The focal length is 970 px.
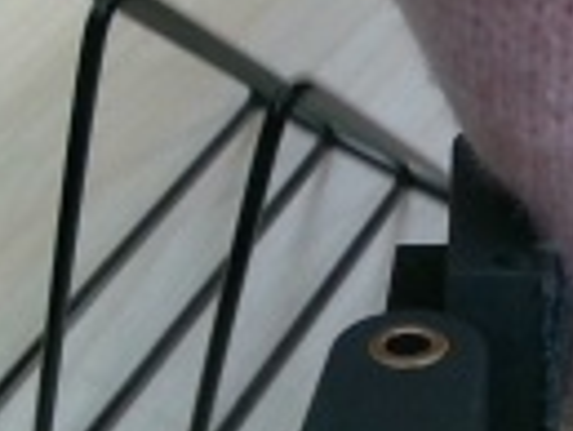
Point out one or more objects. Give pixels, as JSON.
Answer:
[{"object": "wire rack", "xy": [59, 268]}]

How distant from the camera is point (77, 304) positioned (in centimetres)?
32.5

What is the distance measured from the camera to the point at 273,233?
0.33 meters

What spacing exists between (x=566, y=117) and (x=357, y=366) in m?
0.03

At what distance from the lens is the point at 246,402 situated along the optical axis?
30.3cm

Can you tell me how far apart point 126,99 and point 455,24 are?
0.30 meters

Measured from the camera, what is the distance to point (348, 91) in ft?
1.18

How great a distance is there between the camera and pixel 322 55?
0.37 metres

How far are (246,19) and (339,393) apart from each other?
32.3 cm

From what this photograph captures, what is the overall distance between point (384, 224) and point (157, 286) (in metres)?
0.07

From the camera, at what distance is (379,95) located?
1.170 ft

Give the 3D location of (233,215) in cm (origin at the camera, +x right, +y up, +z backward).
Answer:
(-1.6, 0.1, -33.6)

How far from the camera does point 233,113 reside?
14.07 inches

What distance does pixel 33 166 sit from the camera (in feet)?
1.17

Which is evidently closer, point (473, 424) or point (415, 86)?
point (473, 424)

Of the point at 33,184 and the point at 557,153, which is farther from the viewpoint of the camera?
the point at 33,184

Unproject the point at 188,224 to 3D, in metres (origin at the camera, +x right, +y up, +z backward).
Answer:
(-0.031, -0.002, -0.336)
